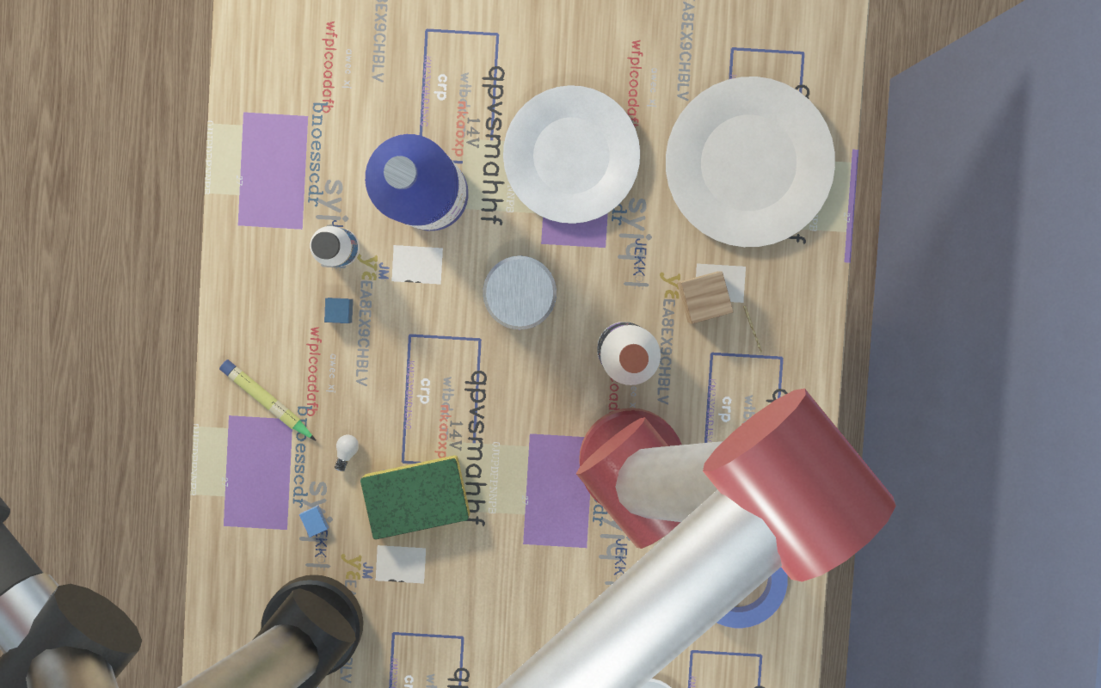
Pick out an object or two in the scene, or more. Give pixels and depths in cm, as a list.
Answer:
- plate (750, 162): 151.5 cm
- sponge (415, 497): 150.8 cm

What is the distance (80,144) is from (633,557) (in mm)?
1468

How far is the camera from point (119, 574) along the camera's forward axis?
2480mm

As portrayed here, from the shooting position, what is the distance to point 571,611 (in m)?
1.55

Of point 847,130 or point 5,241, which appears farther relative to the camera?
point 5,241

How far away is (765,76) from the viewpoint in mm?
1514

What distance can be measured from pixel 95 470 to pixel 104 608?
1.41m

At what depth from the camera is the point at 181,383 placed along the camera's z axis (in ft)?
8.07

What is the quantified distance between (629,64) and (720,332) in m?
0.33

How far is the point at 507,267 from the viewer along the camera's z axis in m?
1.49

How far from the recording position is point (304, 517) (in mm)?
1529

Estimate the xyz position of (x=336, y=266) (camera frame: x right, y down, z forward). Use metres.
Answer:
(-0.244, -0.089, 1.484)

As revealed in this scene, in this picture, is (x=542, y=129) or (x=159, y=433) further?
(x=159, y=433)

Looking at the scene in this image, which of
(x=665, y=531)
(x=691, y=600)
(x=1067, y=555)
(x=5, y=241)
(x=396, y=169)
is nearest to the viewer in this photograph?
(x=691, y=600)

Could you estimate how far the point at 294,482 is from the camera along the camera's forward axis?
60.62 inches

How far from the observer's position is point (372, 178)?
126.9cm

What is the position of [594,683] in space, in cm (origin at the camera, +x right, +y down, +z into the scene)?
(3.2, 24.7, 94.6)

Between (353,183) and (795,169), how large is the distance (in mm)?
517
